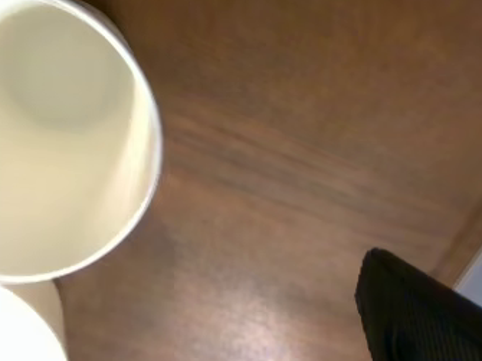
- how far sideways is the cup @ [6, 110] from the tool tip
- 2.7 inches to the left to line up with the cup @ [6, 110].
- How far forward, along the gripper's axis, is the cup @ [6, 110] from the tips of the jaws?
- About 4.0 inches along the axis.
